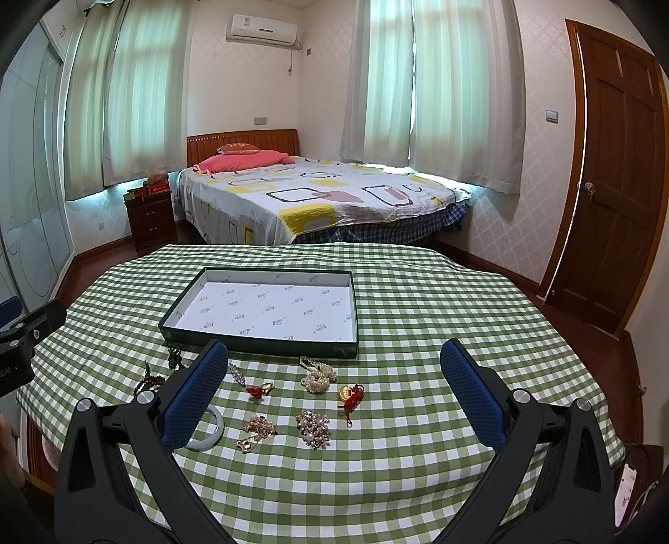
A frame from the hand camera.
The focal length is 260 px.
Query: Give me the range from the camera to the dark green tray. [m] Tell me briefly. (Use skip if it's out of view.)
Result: Relative to the camera, the dark green tray sits at a depth of 0.44 m.
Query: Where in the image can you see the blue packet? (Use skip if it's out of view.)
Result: skip
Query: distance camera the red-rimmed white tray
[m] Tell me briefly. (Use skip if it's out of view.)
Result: skip
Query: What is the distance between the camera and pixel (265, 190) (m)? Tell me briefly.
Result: Seen from the camera, pixel (265, 190) lies at a depth of 1.10 m.
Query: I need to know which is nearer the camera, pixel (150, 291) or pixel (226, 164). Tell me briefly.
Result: Of pixel (150, 291) and pixel (226, 164), the camera is closer to pixel (150, 291).
